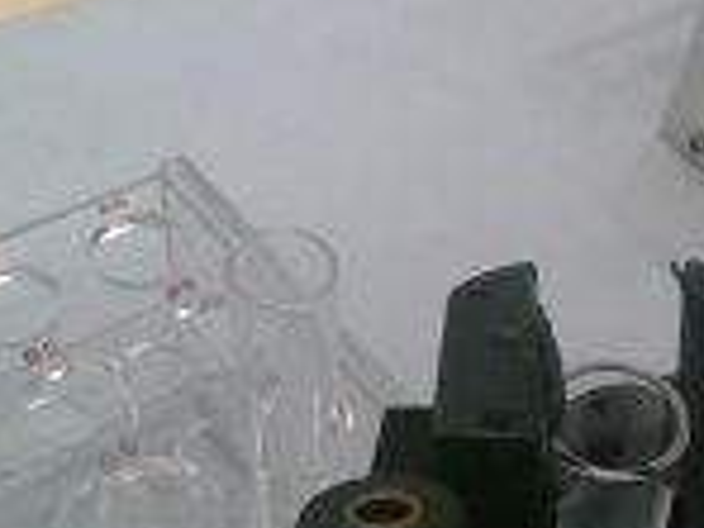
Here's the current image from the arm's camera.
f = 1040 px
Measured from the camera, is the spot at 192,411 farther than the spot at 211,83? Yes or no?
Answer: No
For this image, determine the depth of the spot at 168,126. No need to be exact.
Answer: It's 32 cm away.
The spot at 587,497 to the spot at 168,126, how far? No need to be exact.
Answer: Roughly 24 cm.
